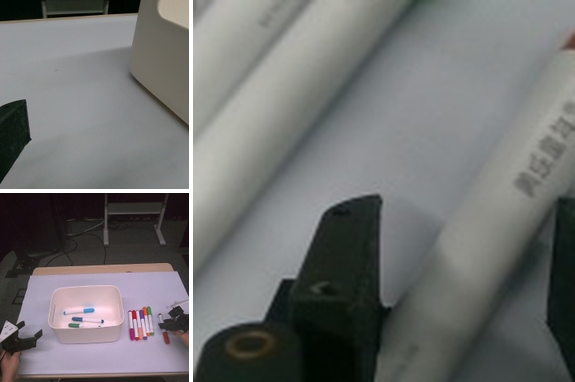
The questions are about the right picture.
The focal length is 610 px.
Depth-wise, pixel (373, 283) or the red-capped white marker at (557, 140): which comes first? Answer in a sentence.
Pixel (373, 283) and the red-capped white marker at (557, 140) differ in depth, and the closer of them is pixel (373, 283).
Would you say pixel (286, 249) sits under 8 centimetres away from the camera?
no
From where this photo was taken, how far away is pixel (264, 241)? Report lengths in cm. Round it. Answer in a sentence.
From the viewpoint of this photo, pixel (264, 241) is 12 centimetres away.
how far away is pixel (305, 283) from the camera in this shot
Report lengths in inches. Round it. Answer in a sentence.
Pixel (305, 283) is at a depth of 3 inches.
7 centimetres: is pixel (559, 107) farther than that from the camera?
yes
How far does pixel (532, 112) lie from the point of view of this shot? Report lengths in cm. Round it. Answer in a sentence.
From where the picture was taken, pixel (532, 112) is about 11 centimetres away.
